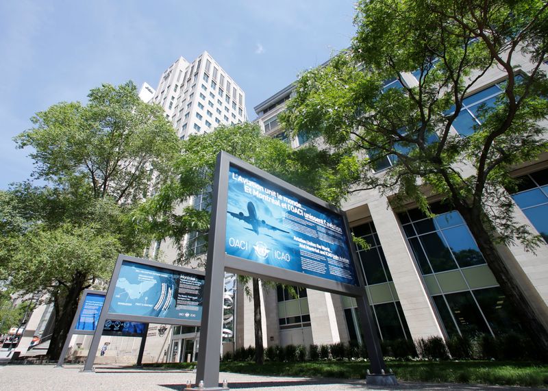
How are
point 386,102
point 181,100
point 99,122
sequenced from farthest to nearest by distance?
point 181,100 → point 99,122 → point 386,102

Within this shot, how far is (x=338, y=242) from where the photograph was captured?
23.0 feet

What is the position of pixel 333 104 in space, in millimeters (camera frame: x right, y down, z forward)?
(2342, -3559, 9750)

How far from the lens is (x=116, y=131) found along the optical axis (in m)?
20.5

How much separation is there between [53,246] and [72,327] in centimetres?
504

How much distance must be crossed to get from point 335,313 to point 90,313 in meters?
14.8

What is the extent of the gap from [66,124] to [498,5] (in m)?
26.4

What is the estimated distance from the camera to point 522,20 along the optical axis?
26.5 feet

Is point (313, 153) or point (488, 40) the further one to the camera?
point (313, 153)

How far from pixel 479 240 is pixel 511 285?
1418 mm

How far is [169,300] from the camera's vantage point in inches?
452

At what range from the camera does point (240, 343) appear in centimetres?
2073

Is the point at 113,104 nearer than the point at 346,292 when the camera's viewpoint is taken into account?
No

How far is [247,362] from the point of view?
14898 millimetres

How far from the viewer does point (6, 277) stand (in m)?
14.9

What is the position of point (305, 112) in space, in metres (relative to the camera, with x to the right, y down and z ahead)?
(1.27, -3.38, 10.19)

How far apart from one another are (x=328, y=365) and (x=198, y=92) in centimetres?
5823

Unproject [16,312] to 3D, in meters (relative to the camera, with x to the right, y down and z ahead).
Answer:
(-54.66, 24.89, 53.03)

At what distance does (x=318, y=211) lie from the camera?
6953 millimetres

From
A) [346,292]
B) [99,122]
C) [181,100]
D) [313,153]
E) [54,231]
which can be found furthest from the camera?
[181,100]

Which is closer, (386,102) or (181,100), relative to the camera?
(386,102)

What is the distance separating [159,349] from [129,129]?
841 inches

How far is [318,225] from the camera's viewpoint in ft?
21.8
